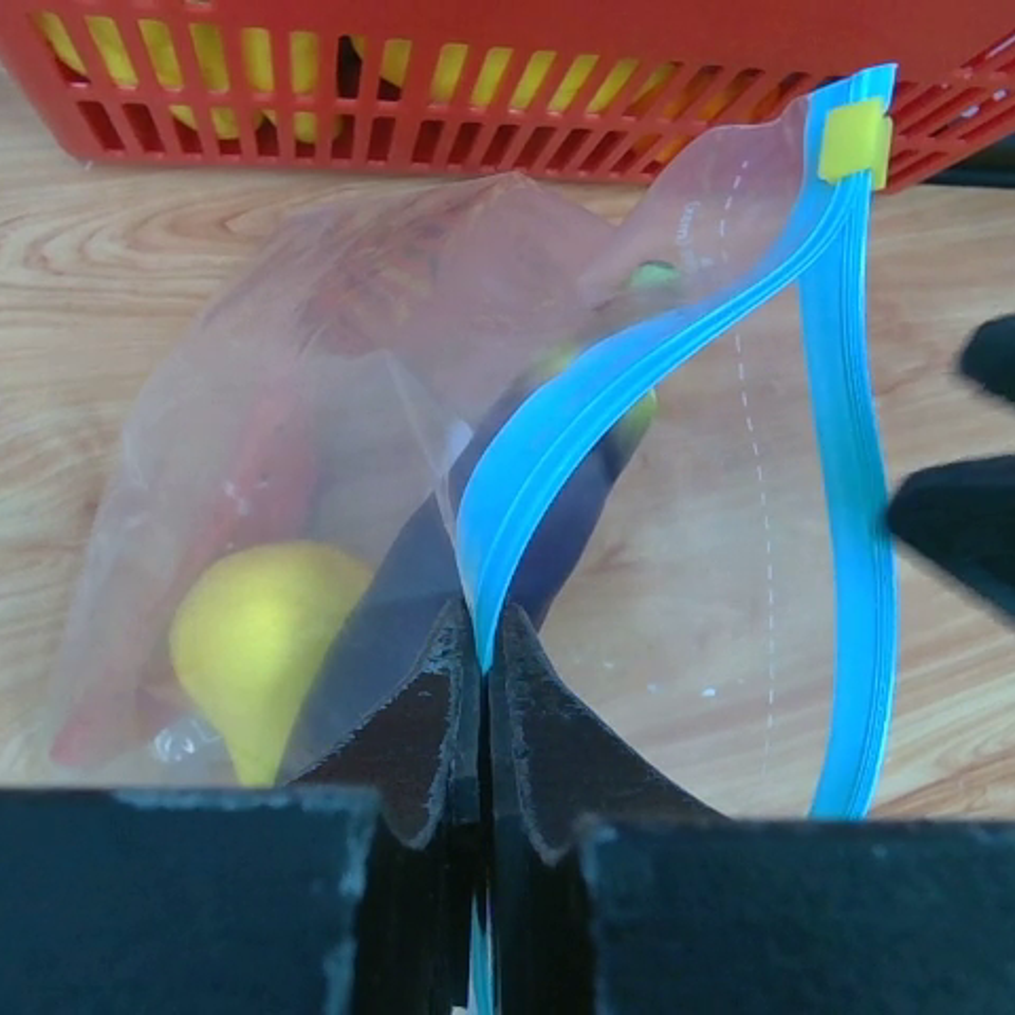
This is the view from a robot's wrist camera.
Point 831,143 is 23.7 cm above the table.
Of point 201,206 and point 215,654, point 215,654 is higher.
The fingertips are 21.8 cm off the table.
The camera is 36.5 cm above the table.
